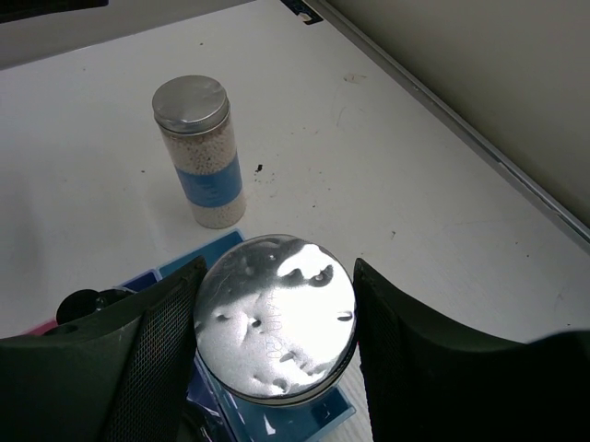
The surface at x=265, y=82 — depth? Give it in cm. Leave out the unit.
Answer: 52.0
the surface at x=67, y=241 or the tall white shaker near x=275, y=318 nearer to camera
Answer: tall white shaker near x=275, y=318
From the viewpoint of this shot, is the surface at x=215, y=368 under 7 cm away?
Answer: No.
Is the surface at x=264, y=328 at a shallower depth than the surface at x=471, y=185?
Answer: Yes.
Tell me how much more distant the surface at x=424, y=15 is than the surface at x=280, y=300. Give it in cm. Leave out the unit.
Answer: 39.2
